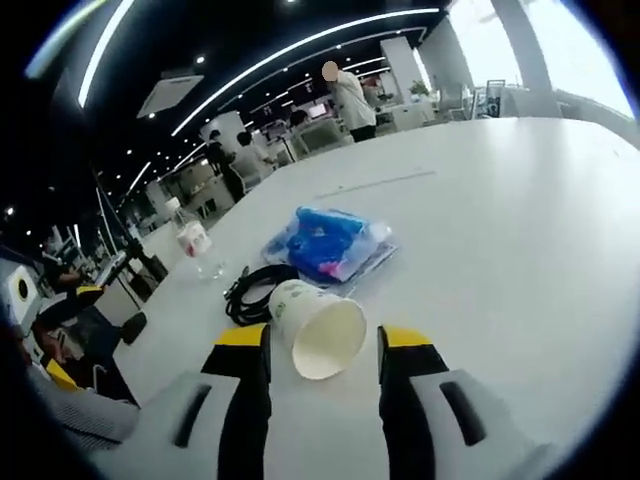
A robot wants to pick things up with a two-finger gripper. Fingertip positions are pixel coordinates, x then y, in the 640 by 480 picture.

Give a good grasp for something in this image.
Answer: [[274, 345], [335, 293]]

